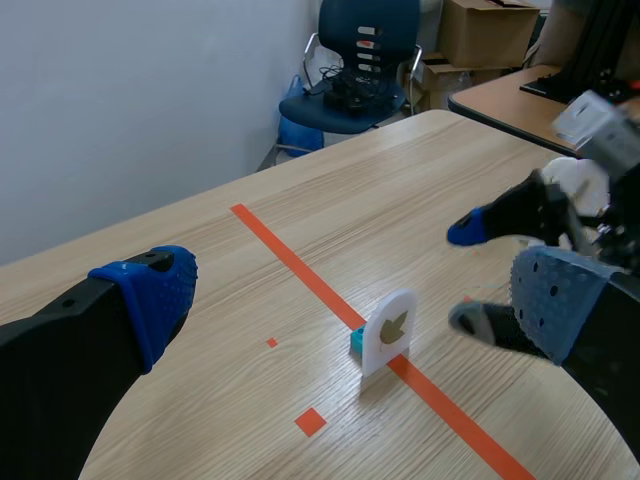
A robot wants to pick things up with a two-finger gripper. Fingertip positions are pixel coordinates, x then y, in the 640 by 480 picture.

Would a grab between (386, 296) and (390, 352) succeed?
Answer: Yes

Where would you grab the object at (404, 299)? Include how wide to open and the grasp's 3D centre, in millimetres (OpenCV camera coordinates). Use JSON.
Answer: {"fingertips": [[350, 339], [427, 305]], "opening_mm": 80, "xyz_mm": [58, 65, 344]}

